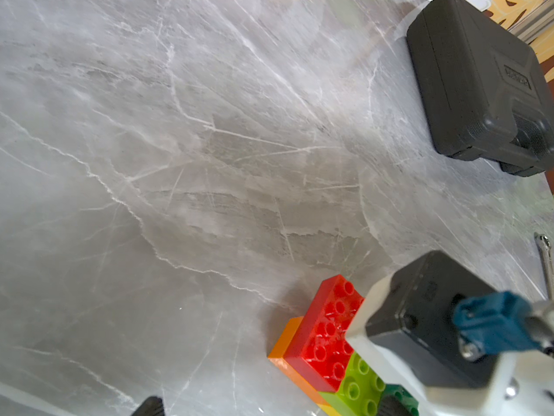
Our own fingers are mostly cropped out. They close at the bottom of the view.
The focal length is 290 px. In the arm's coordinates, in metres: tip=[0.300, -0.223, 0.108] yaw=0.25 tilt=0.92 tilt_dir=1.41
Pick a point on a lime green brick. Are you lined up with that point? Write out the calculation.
Lime green brick: at (355, 400)
Going straight down, the gripper lands at: (195, 391)
Gap right in the picture ≈ 0.087 m
Gap up in the picture ≈ -0.006 m
Picture right, in the arm's axes = (cos(yaw), sin(yaw)) = (cos(0.25), sin(0.25)) = (0.969, 0.247)
Picture up, in the arm's axes = (-sin(yaw), cos(yaw)) = (-0.247, 0.969)
Move = gap right · picture right + gap up · picture up = 0.087 · (0.969, 0.247) + (-0.006) · (-0.247, 0.969) = (0.086, 0.016) m
Target = tip + move = (0.300, -0.223) + (0.086, 0.016) = (0.386, -0.207) m
Distance to move = √(0.086² + 0.016²) = 0.087 m
Lined up (within 0.02 m)? 0.087 ≥ 0.02, so no
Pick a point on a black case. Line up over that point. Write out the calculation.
Black case: at (489, 102)
Going straight down, the gripper lands at: (195, 391)
Gap right in the picture ≈ 0.280 m
Gap up in the picture ≈ 0.266 m
Picture right, in the arm's axes = (cos(yaw), sin(yaw)) = (cos(0.25), sin(0.25)) = (0.969, 0.247)
Picture up, in the arm's axes = (-sin(yaw), cos(yaw)) = (-0.247, 0.969)
Move = gap right · picture right + gap up · picture up = 0.280 · (0.969, 0.247) + 0.266 · (-0.247, 0.969) = (0.206, 0.327) m
Target = tip + move = (0.300, -0.223) + (0.206, 0.327) = (0.506, 0.104) m
Distance to move = √(0.206² + 0.327²) = 0.386 m
Lined up before the move (within 0.02 m)? 0.386 ≥ 0.02, so no
